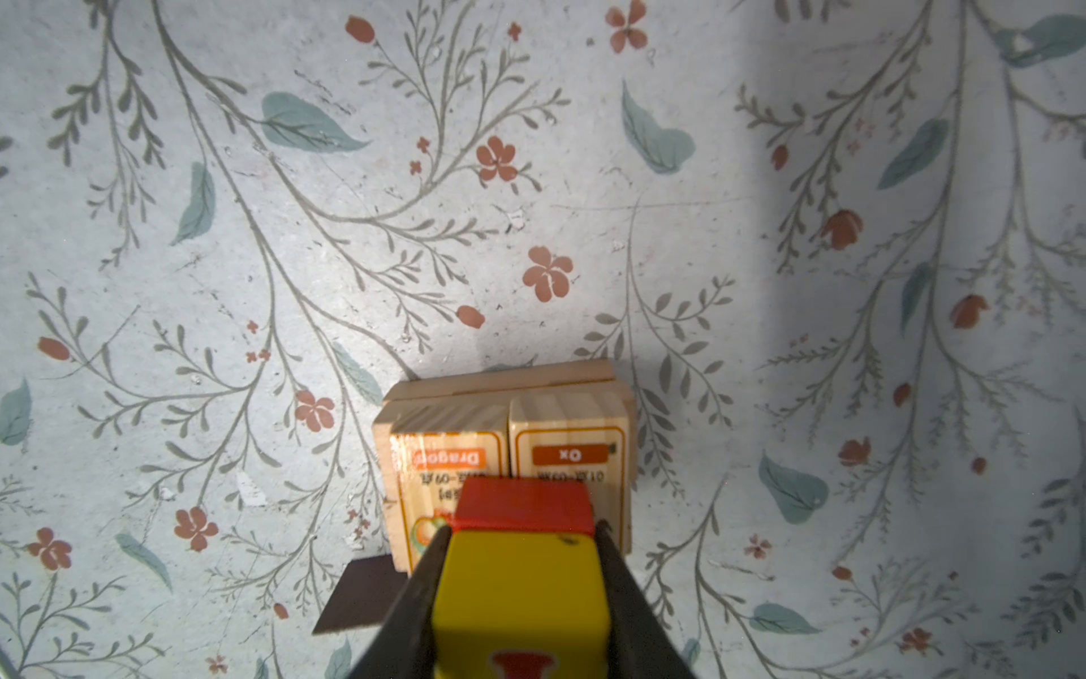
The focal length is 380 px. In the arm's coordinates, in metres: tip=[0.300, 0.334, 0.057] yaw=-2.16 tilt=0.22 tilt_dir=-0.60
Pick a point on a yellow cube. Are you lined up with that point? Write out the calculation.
Yellow cube: at (522, 618)
Where the gripper would land: (519, 443)
Gap right in the image ≈ 0.000 m
Gap up in the image ≈ 0.012 m (as if seen from straight overhead; perspective puts the point's pixel below the landing spot)
Image right, in the arm's axes = (cos(yaw), sin(yaw)) = (cos(-2.16), sin(-2.16)) = (-0.556, -0.831)
Image up, in the arm's axes = (-sin(yaw), cos(yaw)) = (0.831, -0.556)
Move = gap right * image right + gap up * image up = 0.000 * (-0.556, -0.831) + 0.012 * (0.831, -0.556) = (0.010, -0.007) m
New position = tip + move = (0.300, 0.334) + (0.010, -0.007) = (0.310, 0.327) m
Distance to move = sqrt(0.010^2 + (-0.007)^2) = 0.012 m
Lined up (within 0.02 m)? 0.012 < 0.02, so yes
